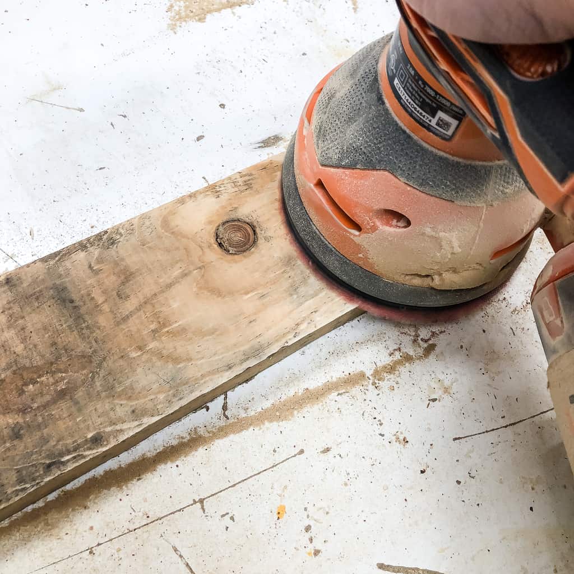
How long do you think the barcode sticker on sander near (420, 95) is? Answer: 4.4cm.
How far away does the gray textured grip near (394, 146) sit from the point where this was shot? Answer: 34.1cm.
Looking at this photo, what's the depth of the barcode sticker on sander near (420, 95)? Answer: 32.4cm.
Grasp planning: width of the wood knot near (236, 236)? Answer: 2.2cm.
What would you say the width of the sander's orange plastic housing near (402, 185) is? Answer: 12.4cm.
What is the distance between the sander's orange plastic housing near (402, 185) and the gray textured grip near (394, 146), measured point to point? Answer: 1.7cm.
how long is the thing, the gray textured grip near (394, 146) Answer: 9.4cm.
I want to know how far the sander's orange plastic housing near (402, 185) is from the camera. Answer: 34.3cm.
